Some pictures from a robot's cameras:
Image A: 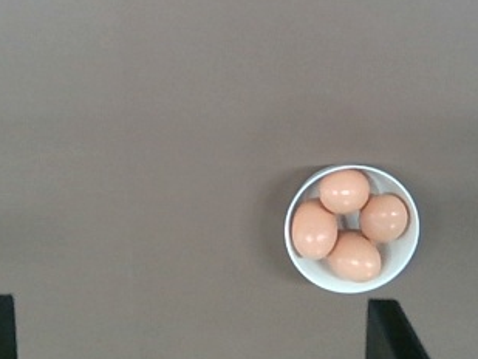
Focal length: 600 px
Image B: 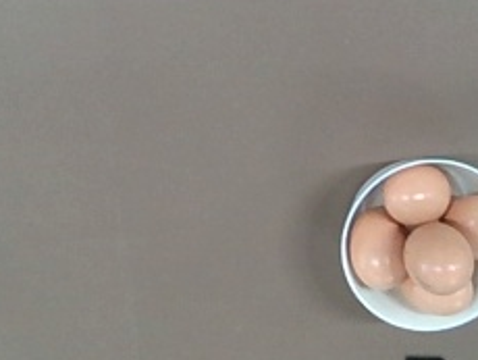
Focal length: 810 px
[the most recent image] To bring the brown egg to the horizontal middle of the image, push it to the left.
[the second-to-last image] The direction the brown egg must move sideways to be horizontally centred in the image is left.
